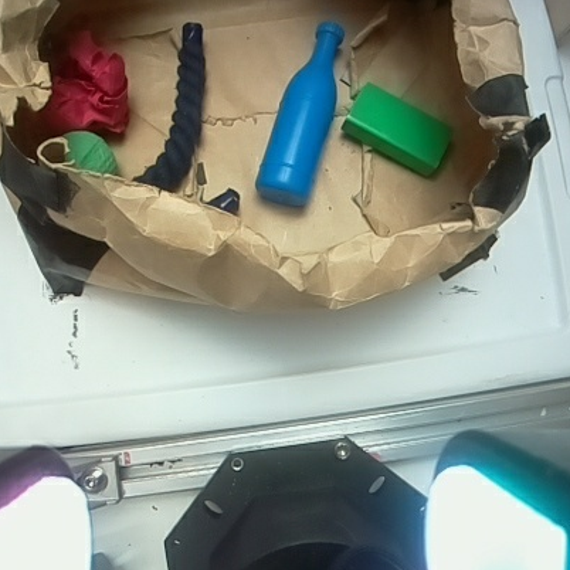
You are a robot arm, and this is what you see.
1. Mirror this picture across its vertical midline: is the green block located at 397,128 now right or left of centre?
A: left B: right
A: left
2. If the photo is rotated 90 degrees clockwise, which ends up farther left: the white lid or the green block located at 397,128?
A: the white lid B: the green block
A: the white lid
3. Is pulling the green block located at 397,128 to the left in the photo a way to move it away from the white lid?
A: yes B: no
B: no
